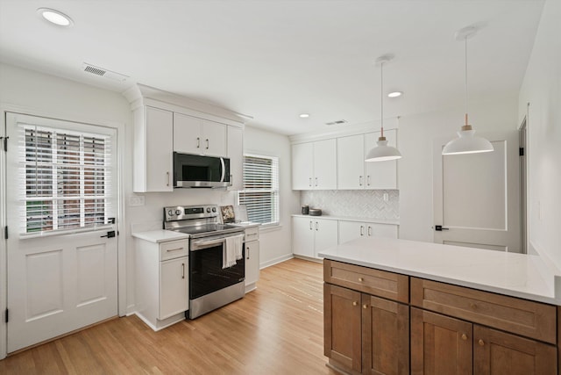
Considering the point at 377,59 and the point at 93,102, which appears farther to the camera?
the point at 93,102

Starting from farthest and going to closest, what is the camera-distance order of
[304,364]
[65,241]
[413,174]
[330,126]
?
[330,126] → [413,174] → [65,241] → [304,364]

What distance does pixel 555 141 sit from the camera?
1434 mm

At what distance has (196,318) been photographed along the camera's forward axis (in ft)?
9.54

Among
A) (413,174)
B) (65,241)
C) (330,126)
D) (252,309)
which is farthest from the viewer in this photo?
(330,126)

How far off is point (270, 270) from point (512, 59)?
4.12m

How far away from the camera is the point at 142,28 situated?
178 centimetres

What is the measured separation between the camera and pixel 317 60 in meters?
2.23

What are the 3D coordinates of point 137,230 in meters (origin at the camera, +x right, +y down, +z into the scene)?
(-1.68, 0.50, 3.06)

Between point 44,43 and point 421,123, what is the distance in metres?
4.25

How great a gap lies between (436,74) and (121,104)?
3356mm

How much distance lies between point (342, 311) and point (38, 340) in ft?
9.11

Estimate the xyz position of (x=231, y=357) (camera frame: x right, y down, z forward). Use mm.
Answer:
(-417, 1457, 2230)

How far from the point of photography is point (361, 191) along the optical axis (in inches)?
192

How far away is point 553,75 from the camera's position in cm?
144

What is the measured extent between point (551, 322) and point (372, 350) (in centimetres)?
101

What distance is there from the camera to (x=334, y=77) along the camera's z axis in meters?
2.58

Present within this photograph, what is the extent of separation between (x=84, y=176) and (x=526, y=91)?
448 centimetres

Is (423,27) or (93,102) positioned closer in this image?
(423,27)

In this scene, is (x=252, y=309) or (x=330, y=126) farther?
(x=330, y=126)

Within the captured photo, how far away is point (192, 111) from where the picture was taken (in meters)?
3.29

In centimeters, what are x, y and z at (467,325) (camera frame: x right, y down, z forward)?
(106, 78, 148)

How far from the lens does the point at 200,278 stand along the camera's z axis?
2.95 metres
